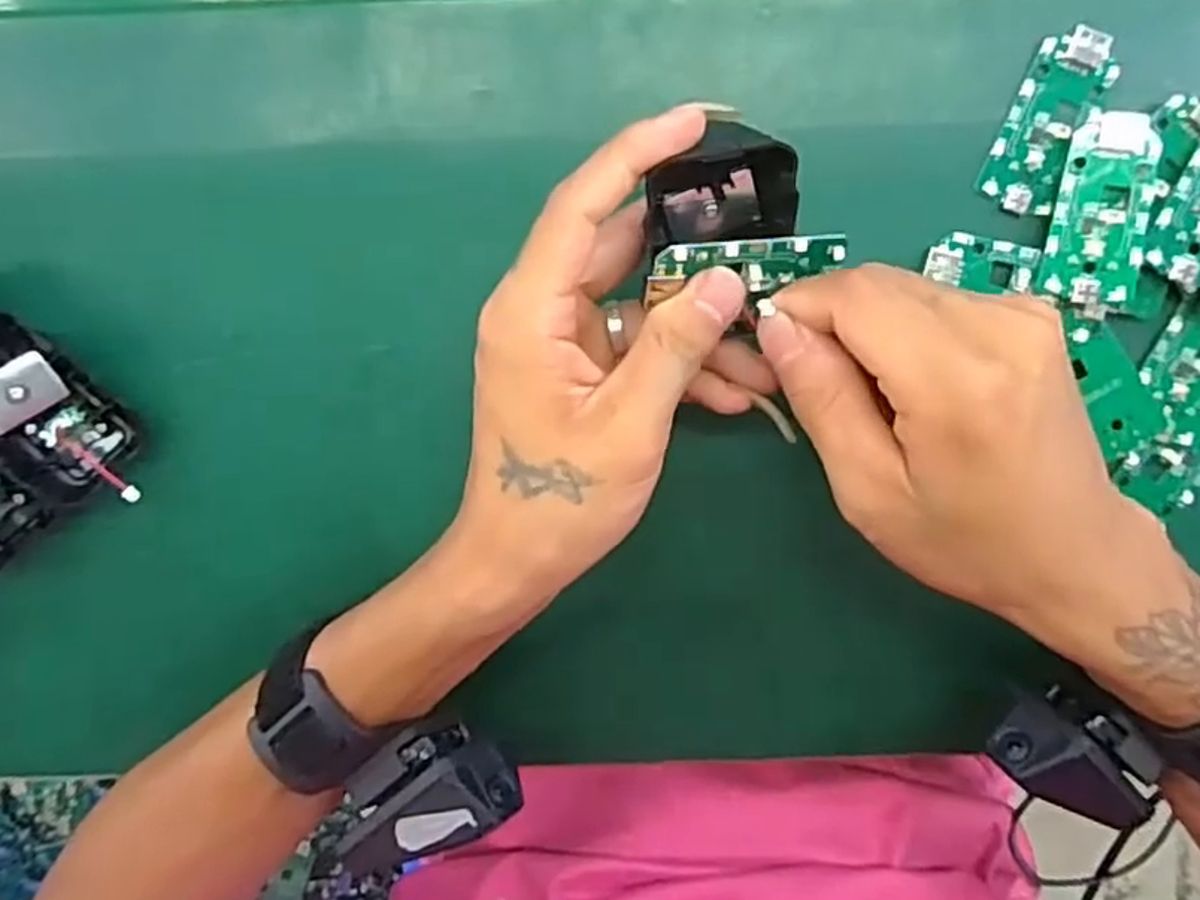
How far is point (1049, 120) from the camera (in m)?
0.314
